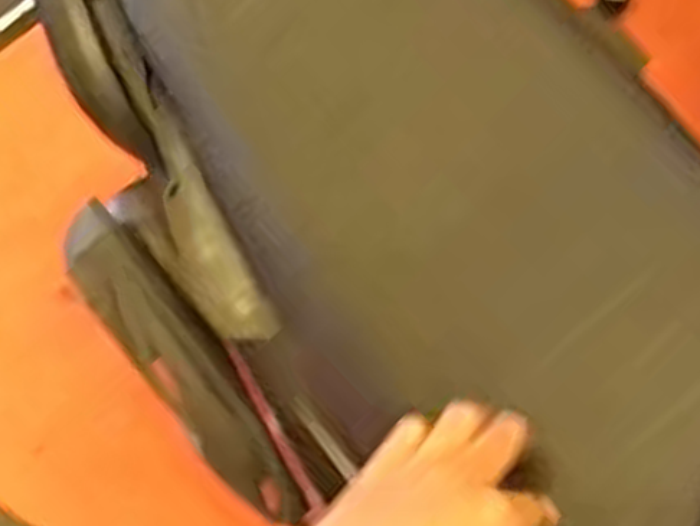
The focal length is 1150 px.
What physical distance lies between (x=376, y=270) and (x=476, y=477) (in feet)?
1.88

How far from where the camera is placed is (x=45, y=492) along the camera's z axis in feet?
4.68

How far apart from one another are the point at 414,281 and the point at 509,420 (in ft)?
1.82

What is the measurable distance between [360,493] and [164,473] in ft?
3.00

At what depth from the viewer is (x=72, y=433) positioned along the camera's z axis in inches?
56.58

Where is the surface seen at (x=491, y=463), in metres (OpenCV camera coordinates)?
(0.065, 0.092, 0.527)

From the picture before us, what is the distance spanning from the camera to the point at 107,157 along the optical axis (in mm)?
1519

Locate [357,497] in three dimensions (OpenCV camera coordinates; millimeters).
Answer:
(4, 108, 530)

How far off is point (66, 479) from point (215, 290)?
0.84 m

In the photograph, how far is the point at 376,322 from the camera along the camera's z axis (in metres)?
1.12

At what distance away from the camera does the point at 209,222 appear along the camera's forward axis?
663 millimetres

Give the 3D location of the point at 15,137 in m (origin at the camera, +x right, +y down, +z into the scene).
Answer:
(-0.441, -0.165, 1.547)

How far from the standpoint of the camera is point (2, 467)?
4.730 feet

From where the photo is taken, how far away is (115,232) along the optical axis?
106.7 cm

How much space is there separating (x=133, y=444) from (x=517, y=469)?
3.097ft

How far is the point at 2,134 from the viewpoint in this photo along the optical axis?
1.55 m

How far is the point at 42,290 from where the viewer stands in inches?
58.81
